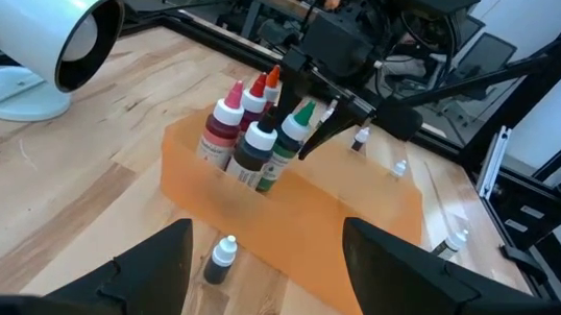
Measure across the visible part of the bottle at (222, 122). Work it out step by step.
True size ≈ 3.3 cm
Endpoints: (207, 117), (239, 128)
Size in pixels = sqrt((239 - 207)^2 + (128 - 117)^2) = 34 px
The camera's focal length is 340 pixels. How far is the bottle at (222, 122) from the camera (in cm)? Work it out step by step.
Depth = focal length * true size / size in pixels = 340 * 3.3 / 34 = 33.0 cm
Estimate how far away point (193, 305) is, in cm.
27.1
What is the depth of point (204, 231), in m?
0.34
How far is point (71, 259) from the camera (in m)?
0.26
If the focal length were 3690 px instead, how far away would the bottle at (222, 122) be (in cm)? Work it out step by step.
Depth = focal length * true size / size in pixels = 3690 * 3.3 / 34 = 358.1 cm
